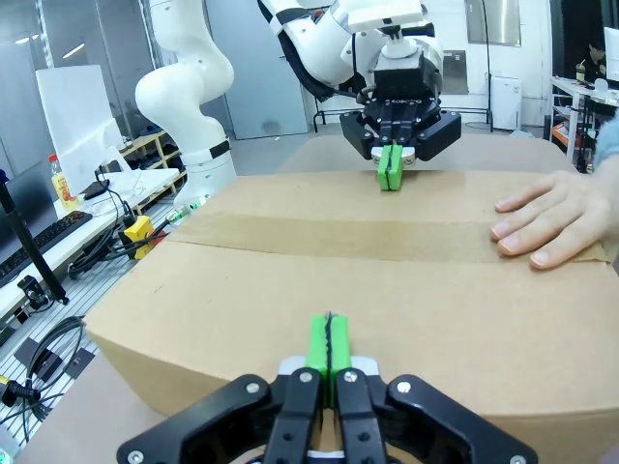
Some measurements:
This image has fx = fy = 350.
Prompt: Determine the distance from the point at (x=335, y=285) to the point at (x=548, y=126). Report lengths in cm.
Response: Around 322.6 cm.

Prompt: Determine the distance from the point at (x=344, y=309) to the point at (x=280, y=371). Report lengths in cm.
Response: Around 7.9 cm.

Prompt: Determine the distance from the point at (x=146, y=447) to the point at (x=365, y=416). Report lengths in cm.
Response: Around 6.0 cm.

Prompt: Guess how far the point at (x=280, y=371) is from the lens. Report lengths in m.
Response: 0.114 m, roughly.

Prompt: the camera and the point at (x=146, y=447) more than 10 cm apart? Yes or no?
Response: No

